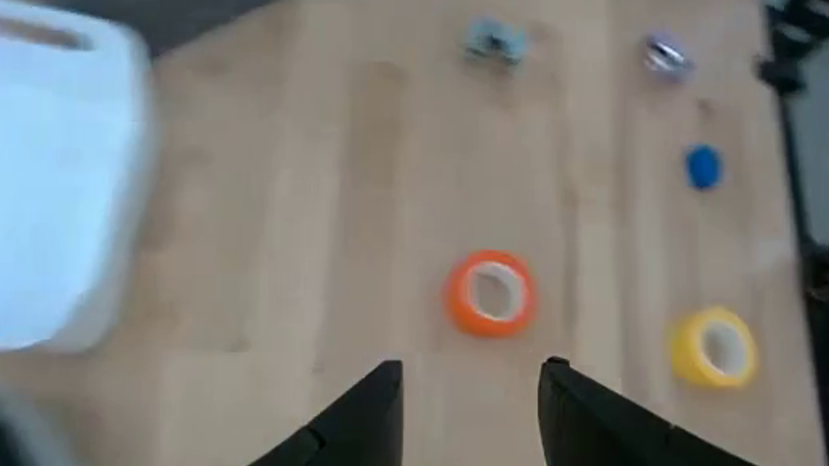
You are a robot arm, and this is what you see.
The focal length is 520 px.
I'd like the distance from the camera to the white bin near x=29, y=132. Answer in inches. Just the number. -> 13.8
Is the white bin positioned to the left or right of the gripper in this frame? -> left
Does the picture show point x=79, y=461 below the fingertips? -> yes
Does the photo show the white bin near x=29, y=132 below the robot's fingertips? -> no
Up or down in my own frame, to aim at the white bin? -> up
